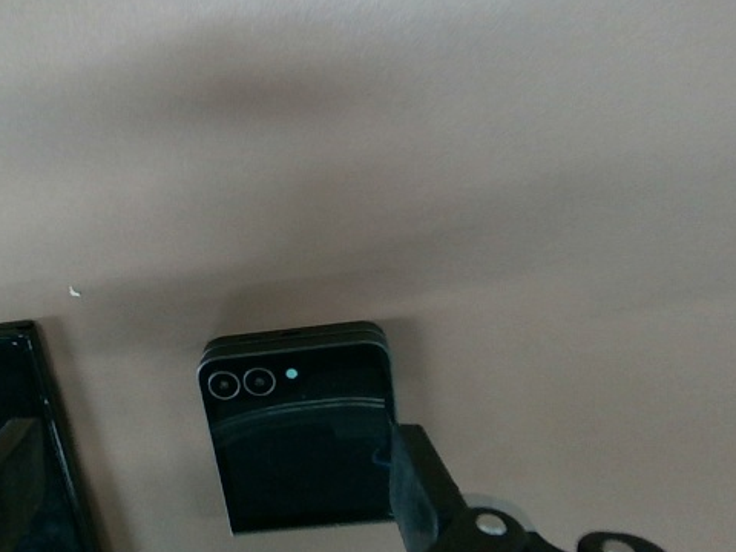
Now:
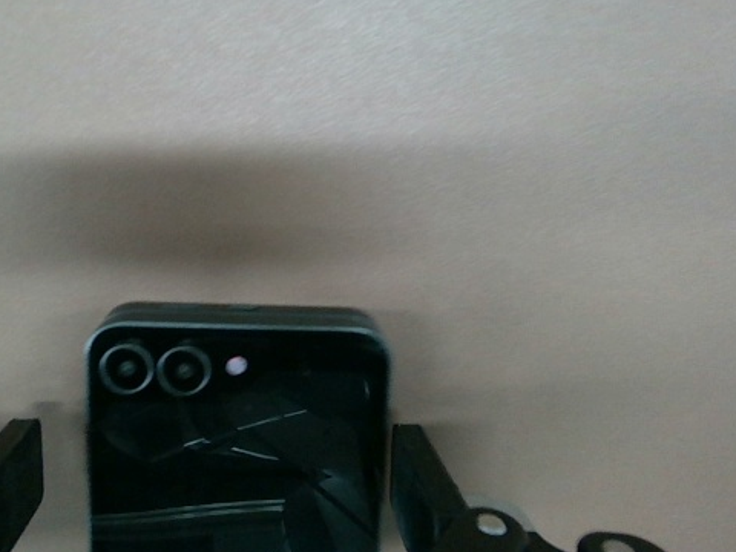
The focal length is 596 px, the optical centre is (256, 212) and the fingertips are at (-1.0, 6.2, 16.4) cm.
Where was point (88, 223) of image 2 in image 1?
[181, 295]
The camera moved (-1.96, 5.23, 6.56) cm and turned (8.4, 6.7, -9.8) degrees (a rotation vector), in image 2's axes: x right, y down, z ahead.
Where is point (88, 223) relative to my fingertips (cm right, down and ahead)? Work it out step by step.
Match in image 1: (181, 295)
Lens distortion: small
With the camera's turn undone = (181, 295) rotated by (-8.4, -6.7, 9.8) degrees = (84, 368)
Parallax in y = 368 - 223 = 145 px
Pixels from centre = 368 - 212 = 156 px
Depth = (focal length · move down - pixels from centre · move ahead) / parallax = (596 · 5.23 - 156 · 6.56) / 145 = (3117.08 - 1023.36) / 145 = 2093.72 / 145 = 14.4 cm
Right of the camera = (x - centre x) · depth / focal length = (88 - 256) · 14.4 / 596 = -4.1 cm
Down from the camera = (y - centre y) · depth / focal length = (223 - 212) · 14.4 / 596 = 0.3 cm
Offset = (right, down, depth) - fingertips = (-4.1, 0.3, 14.4) - (-1.0, 6.2, 16.4) = (-3.1, -5.9, -2.0) cm
Between the fingers? no
